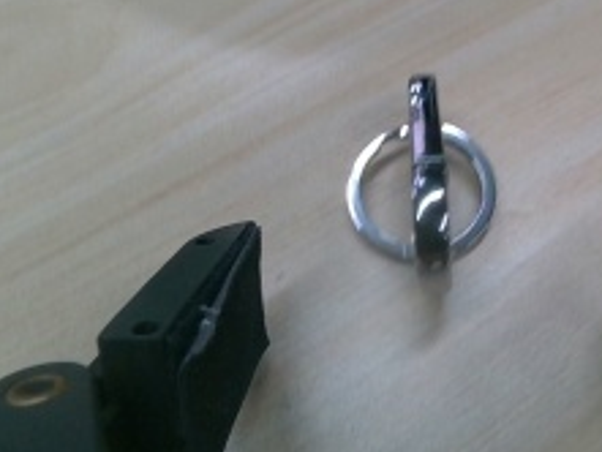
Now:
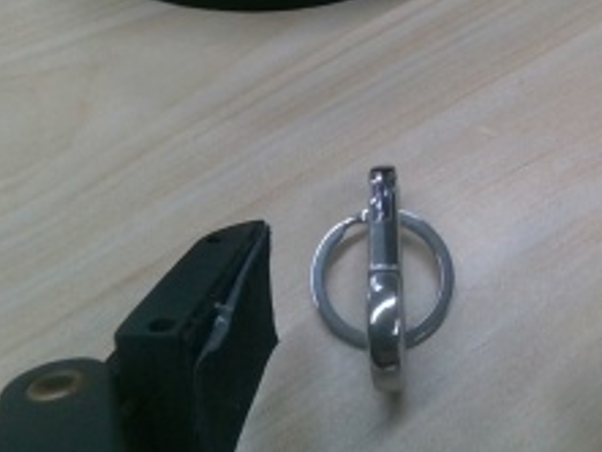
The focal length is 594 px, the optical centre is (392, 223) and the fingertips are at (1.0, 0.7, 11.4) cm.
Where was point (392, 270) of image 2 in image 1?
[436, 163]
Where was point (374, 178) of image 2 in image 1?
[413, 87]
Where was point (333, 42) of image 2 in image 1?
out of view
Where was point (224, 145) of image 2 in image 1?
[256, 69]
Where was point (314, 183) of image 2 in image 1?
[349, 105]
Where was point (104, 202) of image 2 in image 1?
[135, 123]
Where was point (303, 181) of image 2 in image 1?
[337, 102]
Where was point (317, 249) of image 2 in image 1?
[352, 166]
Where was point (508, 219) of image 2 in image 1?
[548, 138]
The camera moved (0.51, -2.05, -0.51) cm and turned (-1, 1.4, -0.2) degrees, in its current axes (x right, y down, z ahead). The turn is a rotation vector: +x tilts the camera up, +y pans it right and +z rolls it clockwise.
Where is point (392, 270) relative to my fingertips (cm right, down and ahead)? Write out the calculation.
In image 1: (436, 163)
Lens distortion: small
Without the rotation = (436, 163) rotated by (1, -1.4, 0.2) degrees = (422, 153)
Disparity in y = 153 - 270 = -117 px
Pixels from centre = 153 - 223 = -70 px
Depth = (focal length * move down - pixels from centre * move ahead) / disparity = (594 * (-2.05) - (-70) * (-0.51)) / (-117) = (-1217.7 - 35.7) / (-117) = -1253.4 / (-117) = 10.7 cm
Right of the camera = (x - centre x) * depth / focal length = (392 - 392) * 10.7 / 594 = 0.0 cm
Down from the camera = (y - centre y) * depth / focal length = (270 - 223) * 10.7 / 594 = 0.8 cm
Offset = (right, down, depth) - fingertips = (0.0, 0.8, 10.7) - (1.0, 0.7, 11.4) = (-1.0, 0.1, -0.7) cm
Between the fingers? yes
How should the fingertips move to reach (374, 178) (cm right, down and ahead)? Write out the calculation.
In image 1: (413, 87)
Lens distortion: small
Without the rotation = (413, 87) rotated by (1, -1.4, 0.2) degrees = (399, 76)
Disparity in y = 76 - 178 = -102 px
Pixels from centre = 76 - 223 = -147 px
Depth = (focal length * move down - pixels from centre * move ahead) / disparity = (594 * (-2.05) - (-147) * (-0.51)) / (-102) = (-1217.7 - 74.97) / (-102) = -1292.67 / (-102) = 12.7 cm
Right of the camera = (x - centre x) * depth / focal length = (374 - 392) * 12.7 / 594 = -0.4 cm
Down from the camera = (y - centre y) * depth / focal length = (178 - 223) * 12.7 / 594 = -1.0 cm
Offset = (right, down, depth) - fingertips = (-0.4, -1.0, 12.7) - (1.0, 0.7, 11.4) = (-1.4, -1.7, 1.3) cm
Between the fingers? no
